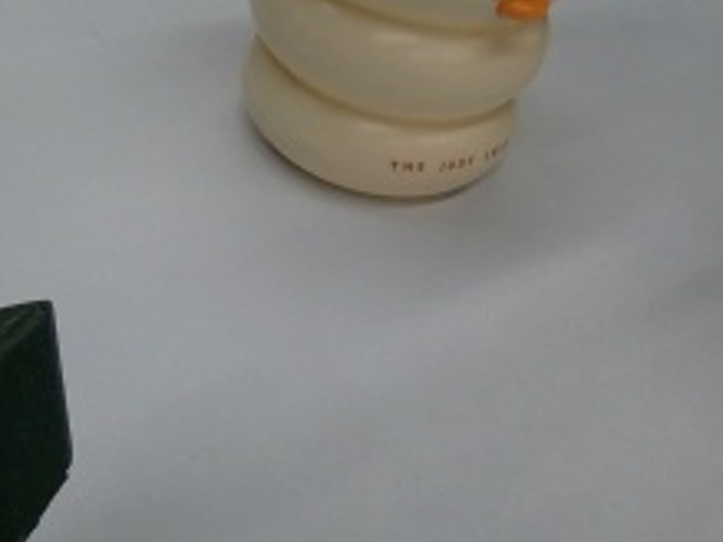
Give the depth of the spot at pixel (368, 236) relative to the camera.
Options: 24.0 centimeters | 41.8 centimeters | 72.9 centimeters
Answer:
24.0 centimeters
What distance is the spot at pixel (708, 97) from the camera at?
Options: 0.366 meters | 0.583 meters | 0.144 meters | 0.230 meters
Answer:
0.366 meters
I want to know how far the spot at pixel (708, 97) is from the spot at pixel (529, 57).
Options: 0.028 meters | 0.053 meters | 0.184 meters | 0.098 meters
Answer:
0.184 meters
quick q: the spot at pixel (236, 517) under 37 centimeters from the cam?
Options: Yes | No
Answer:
Yes
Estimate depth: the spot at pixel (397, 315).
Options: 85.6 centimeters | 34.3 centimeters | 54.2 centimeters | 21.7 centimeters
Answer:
21.7 centimeters
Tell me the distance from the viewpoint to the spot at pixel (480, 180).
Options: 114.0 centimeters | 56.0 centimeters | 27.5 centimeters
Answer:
27.5 centimeters
